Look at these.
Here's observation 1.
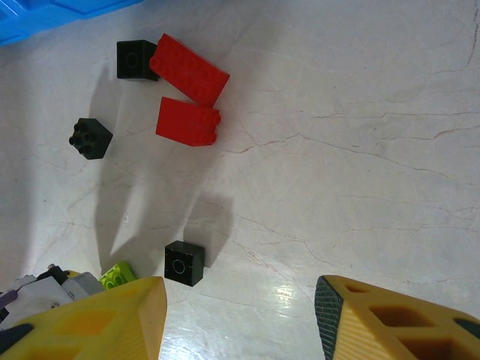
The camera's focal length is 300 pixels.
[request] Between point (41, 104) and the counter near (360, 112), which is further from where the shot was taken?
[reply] point (41, 104)
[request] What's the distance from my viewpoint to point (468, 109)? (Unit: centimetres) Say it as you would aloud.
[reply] eighteen centimetres
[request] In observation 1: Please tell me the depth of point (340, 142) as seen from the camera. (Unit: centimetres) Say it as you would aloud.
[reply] twenty-two centimetres
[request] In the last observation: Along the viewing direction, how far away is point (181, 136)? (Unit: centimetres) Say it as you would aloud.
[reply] twenty-four centimetres
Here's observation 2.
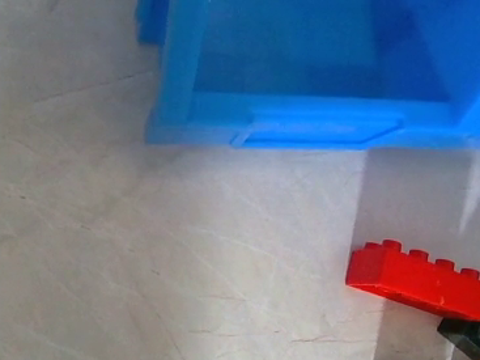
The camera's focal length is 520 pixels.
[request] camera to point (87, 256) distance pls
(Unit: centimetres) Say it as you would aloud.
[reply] twenty-four centimetres
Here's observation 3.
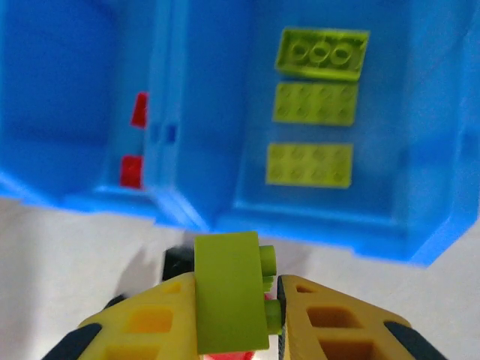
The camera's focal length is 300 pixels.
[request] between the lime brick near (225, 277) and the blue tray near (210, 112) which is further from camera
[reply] the blue tray
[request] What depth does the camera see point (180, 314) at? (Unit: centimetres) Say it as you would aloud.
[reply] seven centimetres
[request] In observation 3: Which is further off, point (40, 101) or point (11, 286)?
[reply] point (11, 286)
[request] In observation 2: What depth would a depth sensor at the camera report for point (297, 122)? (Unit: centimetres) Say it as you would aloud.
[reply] twenty-two centimetres
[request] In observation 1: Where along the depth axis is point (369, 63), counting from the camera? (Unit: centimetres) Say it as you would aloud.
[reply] twenty centimetres
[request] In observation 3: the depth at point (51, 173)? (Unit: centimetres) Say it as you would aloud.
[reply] twenty-five centimetres
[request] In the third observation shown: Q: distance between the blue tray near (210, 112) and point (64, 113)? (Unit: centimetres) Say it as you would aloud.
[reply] fifteen centimetres
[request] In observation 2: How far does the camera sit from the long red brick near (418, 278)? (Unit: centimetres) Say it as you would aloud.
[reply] twenty-five centimetres
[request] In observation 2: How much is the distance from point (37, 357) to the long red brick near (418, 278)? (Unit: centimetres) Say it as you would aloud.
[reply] eighteen centimetres
